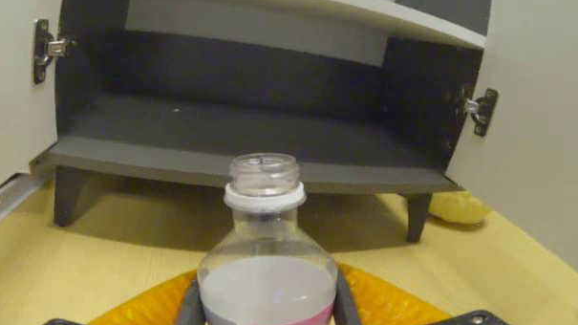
| estimated 3D distance, point (158,239) to point (183,279) | 20.4 cm. |
| closer one (point (159,4), point (147,139)) | Point (147,139). |
| 3D dist point (159,4) to point (34,230) | 42.6 cm. |
